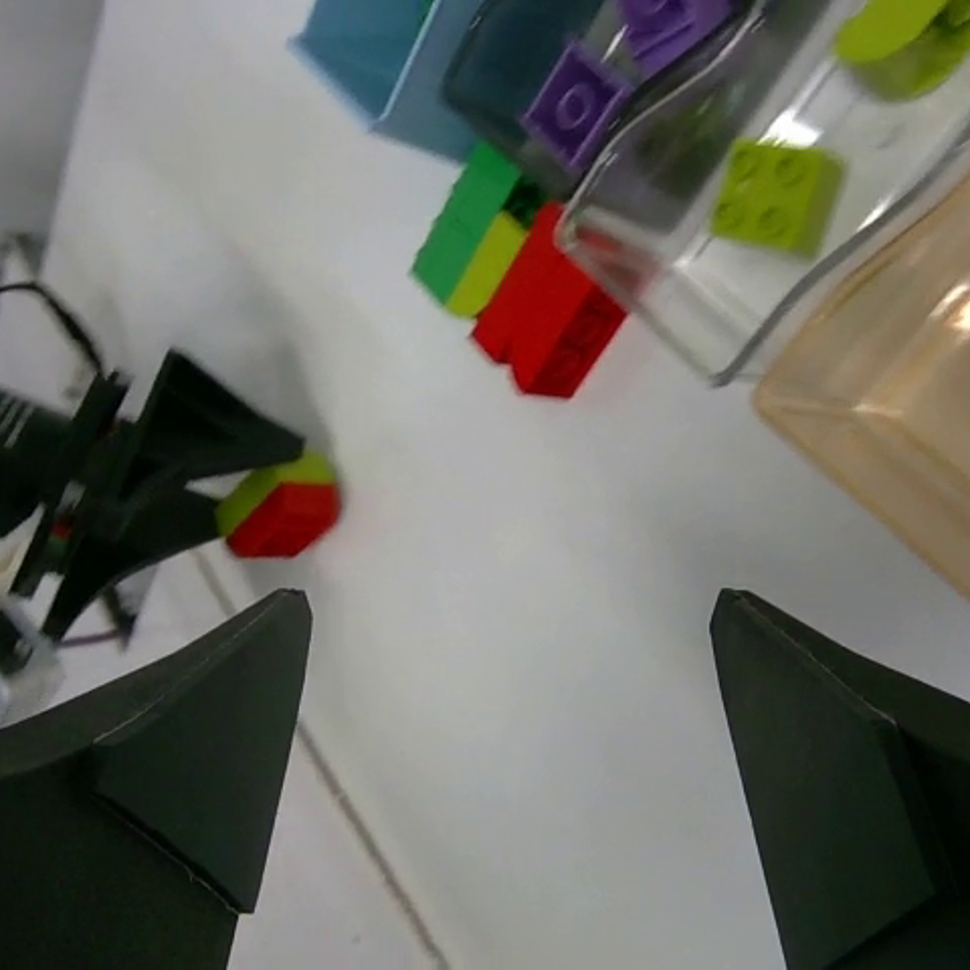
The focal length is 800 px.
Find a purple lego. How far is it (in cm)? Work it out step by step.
Pixel: (578, 100)
Opposite edges: (551, 147), (603, 66)
Size in pixels = sqrt((603 - 551)**2 + (147 - 66)**2) = 96 px
Actual size ~ 3.1 cm
Depth = focal length * actual size / size in pixels = 800 * 3.1 / 96 = 25.8 cm
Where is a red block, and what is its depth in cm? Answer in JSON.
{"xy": [296, 514], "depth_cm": 40.6}
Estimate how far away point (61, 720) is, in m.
0.087
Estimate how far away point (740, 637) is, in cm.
13.3
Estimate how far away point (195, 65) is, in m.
0.525
